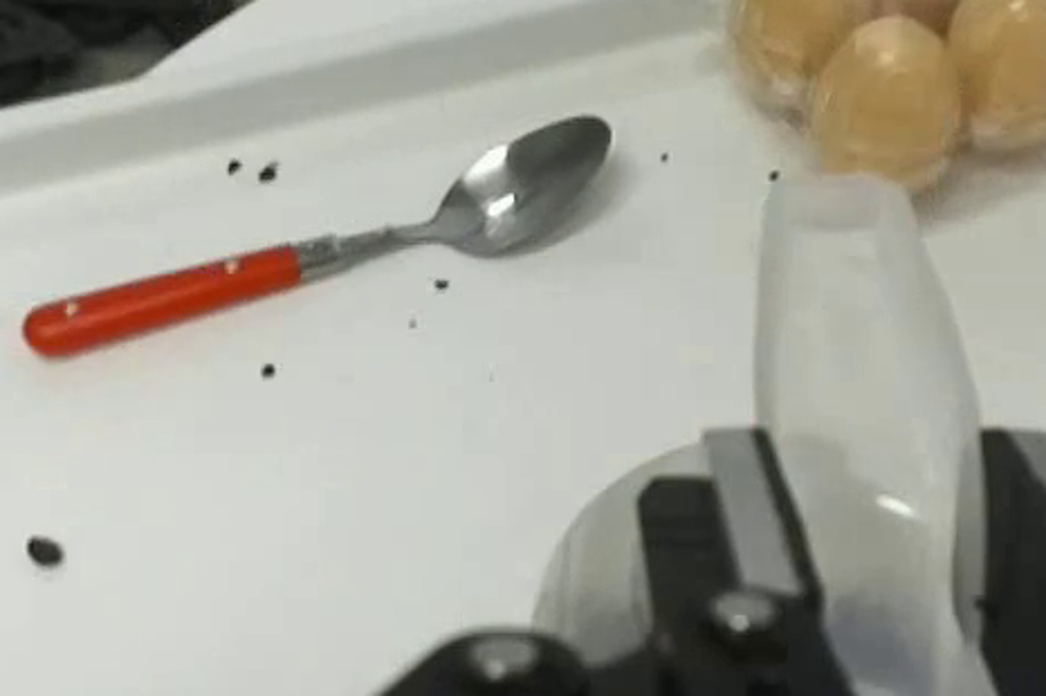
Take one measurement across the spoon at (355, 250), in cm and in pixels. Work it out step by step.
True span ≈ 18.0 cm
Opposite edges: (54, 359), (605, 161)
Span in pixels = √((605 − 54)² + (359 − 161)²) = 585 px
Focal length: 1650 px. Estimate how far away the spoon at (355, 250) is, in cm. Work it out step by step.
Distance from the camera = focal length × true span / span in pixels = 1650 × 18.0 / 585 = 50.8 cm
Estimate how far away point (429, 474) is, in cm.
47.0
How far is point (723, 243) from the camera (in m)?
0.515
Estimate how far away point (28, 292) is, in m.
0.518
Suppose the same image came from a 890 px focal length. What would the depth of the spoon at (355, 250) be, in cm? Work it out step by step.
Distance from the camera = focal length × true span / span in pixels = 890 × 18.0 / 585 = 27.4 cm
